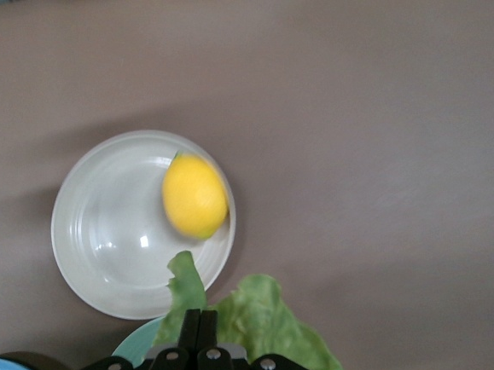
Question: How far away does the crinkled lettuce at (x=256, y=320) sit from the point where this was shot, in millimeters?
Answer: About 157 mm

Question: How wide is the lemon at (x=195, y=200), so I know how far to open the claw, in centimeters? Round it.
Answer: About 6 cm

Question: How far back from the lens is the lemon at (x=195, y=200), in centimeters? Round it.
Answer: About 30 cm

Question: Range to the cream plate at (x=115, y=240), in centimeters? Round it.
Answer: About 36 cm

